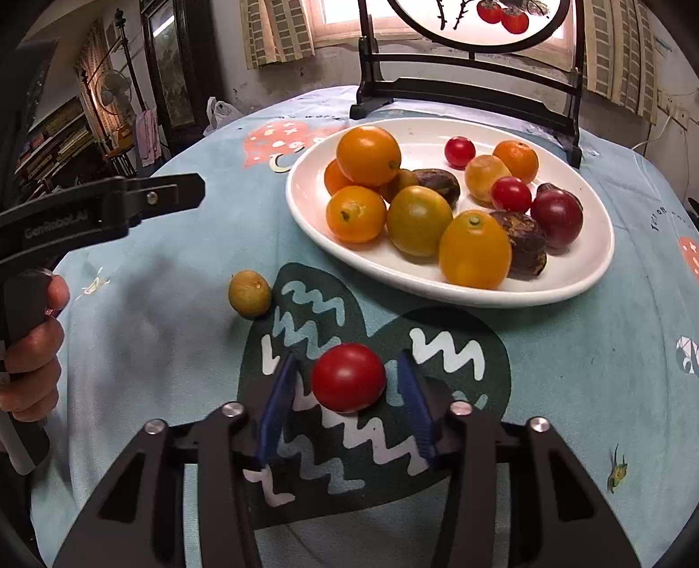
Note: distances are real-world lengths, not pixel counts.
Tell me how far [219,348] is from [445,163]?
0.250 meters

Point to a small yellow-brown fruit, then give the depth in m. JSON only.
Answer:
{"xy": [249, 294], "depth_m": 0.142}

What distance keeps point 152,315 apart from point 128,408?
0.072 m

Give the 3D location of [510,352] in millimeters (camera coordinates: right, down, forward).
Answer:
(82, 35, 120)

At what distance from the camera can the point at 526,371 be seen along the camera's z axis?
0.366 feet

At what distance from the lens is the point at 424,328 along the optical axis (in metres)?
0.135

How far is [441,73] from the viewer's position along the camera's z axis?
2.456ft

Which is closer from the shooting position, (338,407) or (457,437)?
(457,437)

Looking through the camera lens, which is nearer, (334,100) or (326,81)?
(334,100)

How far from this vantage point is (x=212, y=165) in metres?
0.307

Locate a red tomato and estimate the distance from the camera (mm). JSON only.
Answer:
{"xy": [349, 378], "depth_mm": 102}

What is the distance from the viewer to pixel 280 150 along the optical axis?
30.3cm

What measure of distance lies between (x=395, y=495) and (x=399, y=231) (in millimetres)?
129

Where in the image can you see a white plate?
(574,273)

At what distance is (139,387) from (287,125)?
1.236 ft

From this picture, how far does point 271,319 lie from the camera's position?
0.151 m

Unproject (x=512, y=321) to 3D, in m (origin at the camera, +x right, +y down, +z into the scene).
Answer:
(0.090, 0.021, 0.131)

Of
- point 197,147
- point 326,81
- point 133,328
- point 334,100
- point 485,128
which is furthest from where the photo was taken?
point 326,81

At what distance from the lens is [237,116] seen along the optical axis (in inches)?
37.42

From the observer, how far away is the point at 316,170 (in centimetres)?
21.7
